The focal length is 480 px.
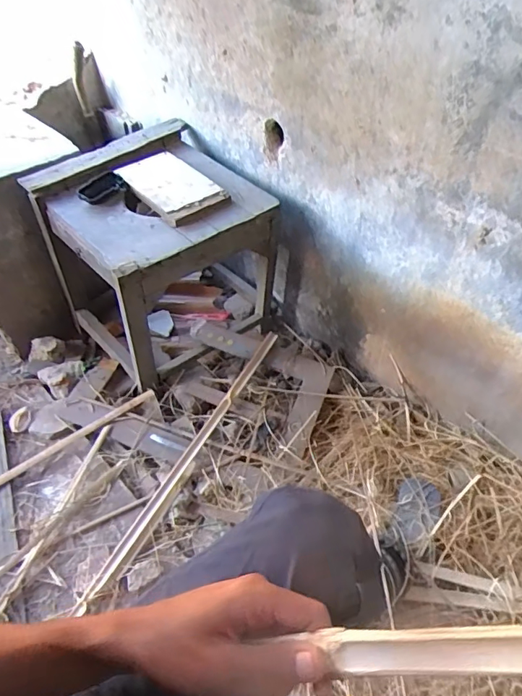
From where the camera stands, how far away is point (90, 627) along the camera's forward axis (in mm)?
345

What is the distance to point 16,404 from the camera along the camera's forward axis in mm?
1228

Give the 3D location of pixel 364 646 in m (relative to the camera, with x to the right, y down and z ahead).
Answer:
(0.063, 0.180, 0.290)

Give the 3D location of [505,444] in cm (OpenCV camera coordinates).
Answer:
(54.4, 21.5, 107.1)

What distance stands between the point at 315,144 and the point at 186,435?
28.16 inches

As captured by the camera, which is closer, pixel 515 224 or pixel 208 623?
pixel 208 623

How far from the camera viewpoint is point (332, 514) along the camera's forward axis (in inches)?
19.54

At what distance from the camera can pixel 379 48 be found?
0.806 meters

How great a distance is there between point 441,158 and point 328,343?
62.2cm

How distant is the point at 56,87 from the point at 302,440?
132.5cm

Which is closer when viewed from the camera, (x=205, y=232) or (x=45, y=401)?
(x=205, y=232)

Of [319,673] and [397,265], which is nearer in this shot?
[319,673]

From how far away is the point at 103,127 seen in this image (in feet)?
5.171

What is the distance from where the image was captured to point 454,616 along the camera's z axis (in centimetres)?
87.1

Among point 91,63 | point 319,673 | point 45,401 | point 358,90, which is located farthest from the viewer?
point 91,63

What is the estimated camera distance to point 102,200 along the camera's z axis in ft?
3.651

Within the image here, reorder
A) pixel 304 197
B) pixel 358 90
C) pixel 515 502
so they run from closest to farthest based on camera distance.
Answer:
1. pixel 358 90
2. pixel 515 502
3. pixel 304 197

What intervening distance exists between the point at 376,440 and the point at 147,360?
1.914 feet

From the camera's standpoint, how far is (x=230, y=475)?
1.090 meters

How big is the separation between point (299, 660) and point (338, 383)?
987mm

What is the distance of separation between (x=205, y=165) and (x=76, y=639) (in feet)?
3.625

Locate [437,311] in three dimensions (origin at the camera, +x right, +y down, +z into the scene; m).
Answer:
(0.376, -0.078, 1.022)

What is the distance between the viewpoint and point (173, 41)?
115.7 cm
